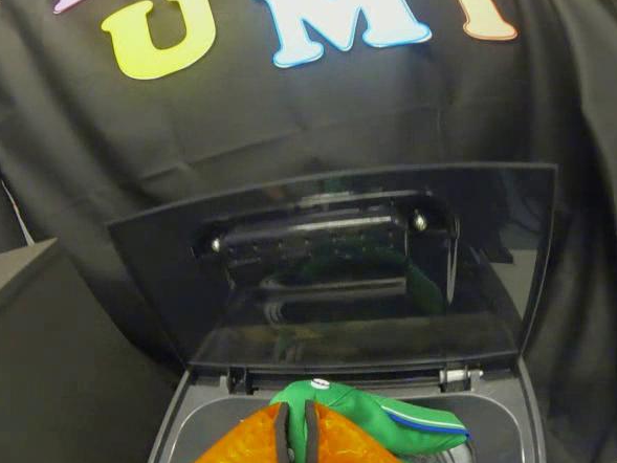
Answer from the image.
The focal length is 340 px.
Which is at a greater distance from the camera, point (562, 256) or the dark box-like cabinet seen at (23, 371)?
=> Point (562, 256)
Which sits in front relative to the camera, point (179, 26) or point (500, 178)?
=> Point (500, 178)
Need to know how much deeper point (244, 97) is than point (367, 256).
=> Roughly 19.1 inches
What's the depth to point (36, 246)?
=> Roughly 11.7 inches
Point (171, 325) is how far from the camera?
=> Roughly 12.5 inches
